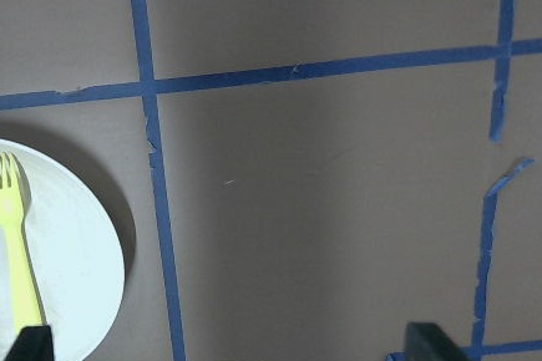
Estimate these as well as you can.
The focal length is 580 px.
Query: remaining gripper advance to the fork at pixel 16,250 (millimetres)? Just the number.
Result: 258
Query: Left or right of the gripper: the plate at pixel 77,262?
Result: left
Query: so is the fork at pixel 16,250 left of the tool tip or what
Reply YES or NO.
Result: YES
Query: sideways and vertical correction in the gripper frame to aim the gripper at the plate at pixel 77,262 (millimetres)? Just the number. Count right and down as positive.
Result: [-99, 67]
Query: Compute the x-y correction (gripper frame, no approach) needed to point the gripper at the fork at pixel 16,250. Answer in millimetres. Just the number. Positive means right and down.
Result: [-141, 55]
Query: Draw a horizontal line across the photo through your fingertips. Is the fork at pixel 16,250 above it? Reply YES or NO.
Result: YES
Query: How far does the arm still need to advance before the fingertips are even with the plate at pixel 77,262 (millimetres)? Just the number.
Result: 270
